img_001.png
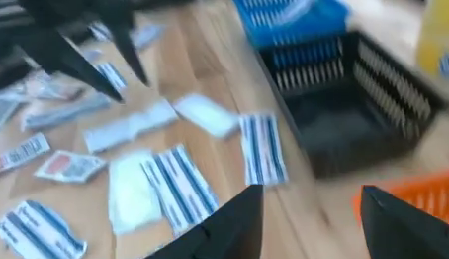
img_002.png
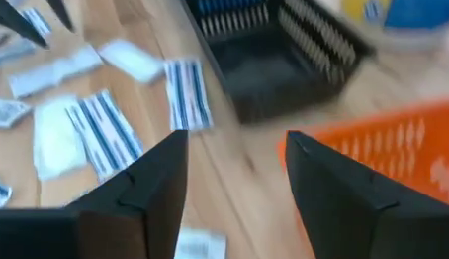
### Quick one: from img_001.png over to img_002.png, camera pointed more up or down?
Down.

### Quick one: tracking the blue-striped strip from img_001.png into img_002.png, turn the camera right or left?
Left.

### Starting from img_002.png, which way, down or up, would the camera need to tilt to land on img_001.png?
Up.

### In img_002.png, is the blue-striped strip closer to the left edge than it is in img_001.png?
Yes.

